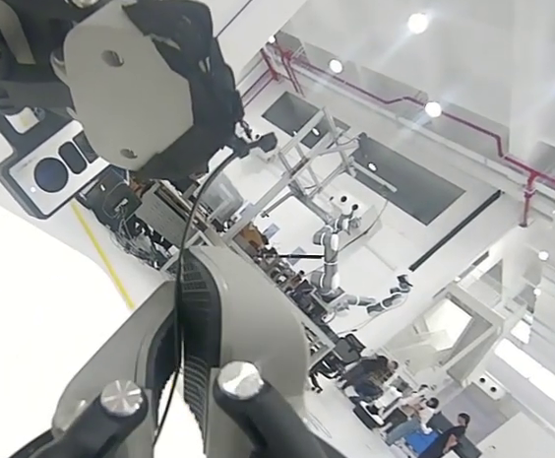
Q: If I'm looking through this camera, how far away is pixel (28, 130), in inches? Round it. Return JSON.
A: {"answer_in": 8}
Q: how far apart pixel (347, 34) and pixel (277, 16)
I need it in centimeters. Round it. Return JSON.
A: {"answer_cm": 220}
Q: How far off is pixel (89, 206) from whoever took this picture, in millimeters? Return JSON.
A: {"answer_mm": 3774}
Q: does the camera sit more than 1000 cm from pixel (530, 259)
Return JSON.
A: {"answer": false}
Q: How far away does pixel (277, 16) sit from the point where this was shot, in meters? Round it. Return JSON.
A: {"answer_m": 5.07}
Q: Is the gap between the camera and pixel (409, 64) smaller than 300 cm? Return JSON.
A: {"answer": false}
